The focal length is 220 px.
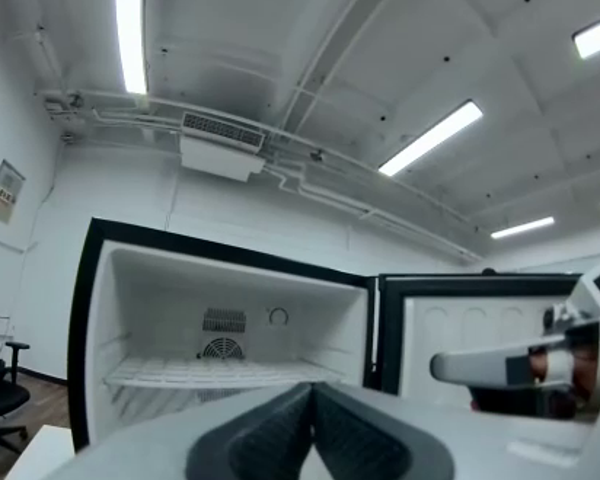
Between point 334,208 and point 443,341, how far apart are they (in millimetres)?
3371

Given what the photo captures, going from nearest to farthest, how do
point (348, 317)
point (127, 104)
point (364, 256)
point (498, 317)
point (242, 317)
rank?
point (498, 317) → point (348, 317) → point (242, 317) → point (127, 104) → point (364, 256)

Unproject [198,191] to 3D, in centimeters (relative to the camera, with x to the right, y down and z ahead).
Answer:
(-131.6, -66.7, 276.2)

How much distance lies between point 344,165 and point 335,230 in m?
0.998

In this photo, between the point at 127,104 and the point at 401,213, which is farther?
the point at 401,213

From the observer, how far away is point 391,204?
3.650 m

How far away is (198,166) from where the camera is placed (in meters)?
2.649

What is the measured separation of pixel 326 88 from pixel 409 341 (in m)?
2.556

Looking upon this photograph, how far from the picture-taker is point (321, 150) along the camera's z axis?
239.2cm

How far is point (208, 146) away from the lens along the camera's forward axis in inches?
90.52

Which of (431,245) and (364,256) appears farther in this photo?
(431,245)

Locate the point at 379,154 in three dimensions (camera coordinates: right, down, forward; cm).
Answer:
(119.9, -133.0, 324.3)

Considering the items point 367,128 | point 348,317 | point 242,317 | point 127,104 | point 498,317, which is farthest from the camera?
point 367,128

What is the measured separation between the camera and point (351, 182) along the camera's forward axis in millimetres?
3422

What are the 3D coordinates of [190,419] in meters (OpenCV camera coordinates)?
(-0.041, 0.064, 0.059)

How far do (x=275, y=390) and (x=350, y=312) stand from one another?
1.000 ft

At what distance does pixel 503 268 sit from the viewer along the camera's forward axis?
4.128 m

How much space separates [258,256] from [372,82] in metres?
2.774

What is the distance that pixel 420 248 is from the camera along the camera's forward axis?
4266mm

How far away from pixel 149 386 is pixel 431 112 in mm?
3368

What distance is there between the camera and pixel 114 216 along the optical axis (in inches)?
88.39

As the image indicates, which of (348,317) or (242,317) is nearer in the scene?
(348,317)

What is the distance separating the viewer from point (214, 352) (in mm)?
388
